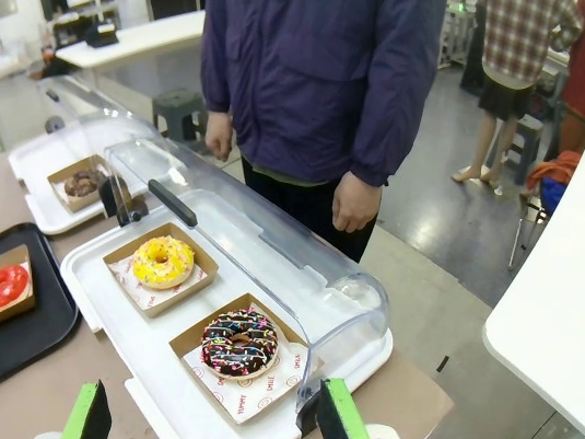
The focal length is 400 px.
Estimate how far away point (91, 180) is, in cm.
78.0
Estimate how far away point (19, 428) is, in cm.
43.4
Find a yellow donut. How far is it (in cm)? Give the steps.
Location: (164, 262)
Endpoints: (133, 262), (192, 262)
Size in the image = 192 - 133 = 59 px
Actual size ≈ 9.0 cm
Depth = focal length × actual size / size in the image = 400 × 9.0 / 59 = 61.0 cm
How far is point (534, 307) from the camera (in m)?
0.51
